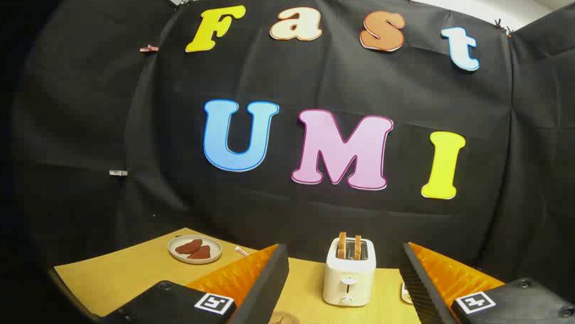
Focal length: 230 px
camera distance the point at 450,15 minus the round coaster at pixel 283,322: 29 centimetres
the point at 411,194 distance to camera: 76 centimetres
closer to camera (the point at 304,178 vs the toaster at pixel 349,271): The toaster at pixel 349,271
